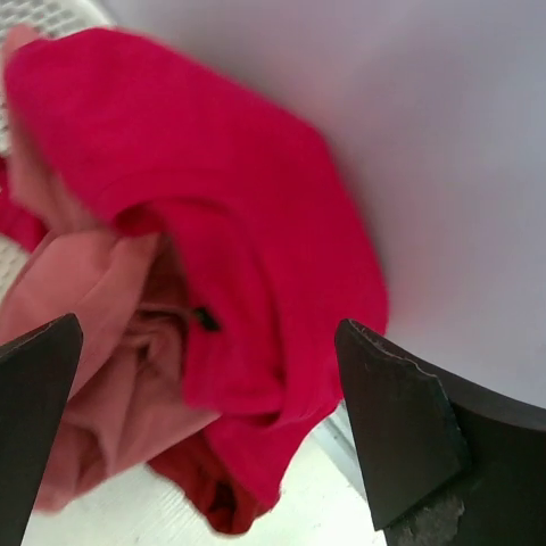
Q: At which pixel can you see the crimson shirt, and how far away, in cm? Return JSON.
A: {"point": [248, 205], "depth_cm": 22.8}
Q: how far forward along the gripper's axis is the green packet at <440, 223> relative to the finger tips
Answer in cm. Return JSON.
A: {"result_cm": null}
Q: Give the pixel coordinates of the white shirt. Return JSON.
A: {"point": null}
